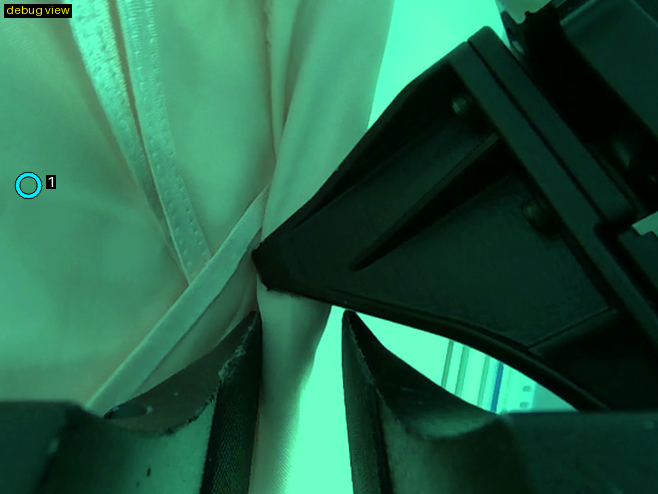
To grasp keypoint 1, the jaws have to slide left.
